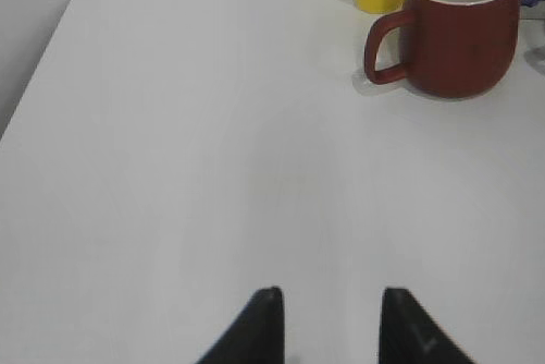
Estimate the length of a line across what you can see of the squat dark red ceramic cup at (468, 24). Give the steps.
True size ≈ 8.5 cm
Edges: (401, 10), (517, 35)
Size in the image = √((517 − 401)² + (35 − 10)²) = 119 px
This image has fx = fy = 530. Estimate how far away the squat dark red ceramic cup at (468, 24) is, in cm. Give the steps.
Distance from the camera = focal length × true size ÷ size in the image = 530 × 8.5 ÷ 119 = 37.9 cm
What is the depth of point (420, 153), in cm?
38.5
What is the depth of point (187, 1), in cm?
55.9
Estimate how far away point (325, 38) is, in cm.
49.1
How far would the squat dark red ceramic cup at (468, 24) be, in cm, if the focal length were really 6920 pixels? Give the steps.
Distance from the camera = focal length × true size ÷ size in the image = 6920 × 8.5 ÷ 119 = 494.3 cm
